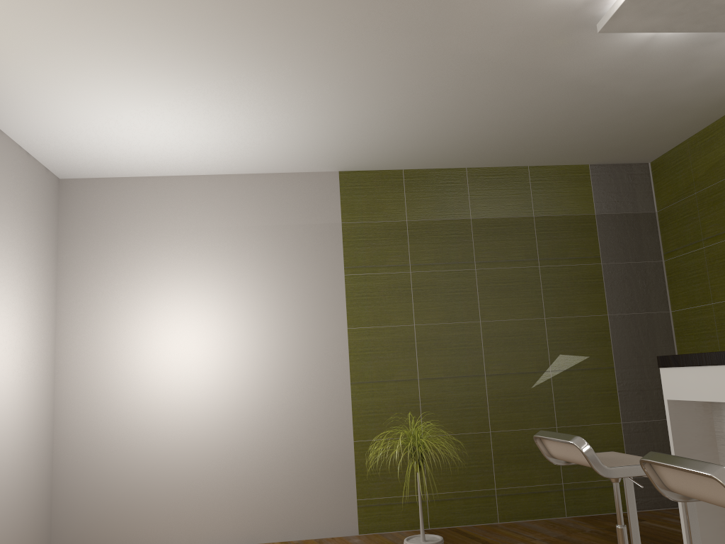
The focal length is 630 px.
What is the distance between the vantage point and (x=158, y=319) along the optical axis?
4.68 meters

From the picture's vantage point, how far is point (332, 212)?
16.2 ft

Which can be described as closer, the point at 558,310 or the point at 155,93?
the point at 155,93

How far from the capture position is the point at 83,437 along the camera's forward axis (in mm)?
4490

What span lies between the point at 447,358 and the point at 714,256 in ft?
6.72

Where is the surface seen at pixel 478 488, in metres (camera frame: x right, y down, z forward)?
(0.86, 1.61, 4.68)

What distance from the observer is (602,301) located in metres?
5.02

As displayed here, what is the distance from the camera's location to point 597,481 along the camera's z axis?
477 cm

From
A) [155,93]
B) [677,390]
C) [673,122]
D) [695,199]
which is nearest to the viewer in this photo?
[677,390]

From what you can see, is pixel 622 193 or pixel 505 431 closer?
pixel 505 431

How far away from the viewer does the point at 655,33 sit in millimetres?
3197

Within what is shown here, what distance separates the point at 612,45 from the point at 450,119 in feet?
3.67

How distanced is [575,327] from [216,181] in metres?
3.05

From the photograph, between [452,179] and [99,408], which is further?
[452,179]

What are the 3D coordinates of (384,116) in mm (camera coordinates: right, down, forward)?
(143, -993, 4013)

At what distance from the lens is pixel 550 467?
475 centimetres

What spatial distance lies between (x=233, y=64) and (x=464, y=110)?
4.95 ft

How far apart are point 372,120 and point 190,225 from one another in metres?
1.70

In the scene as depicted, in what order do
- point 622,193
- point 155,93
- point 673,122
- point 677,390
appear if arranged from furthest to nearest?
point 622,193 > point 673,122 > point 155,93 > point 677,390

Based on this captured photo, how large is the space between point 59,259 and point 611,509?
179 inches

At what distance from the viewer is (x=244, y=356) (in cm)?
469

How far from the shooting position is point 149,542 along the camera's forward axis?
4.41 meters

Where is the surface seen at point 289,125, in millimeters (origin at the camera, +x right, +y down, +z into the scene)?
(-475, -947, 4067)
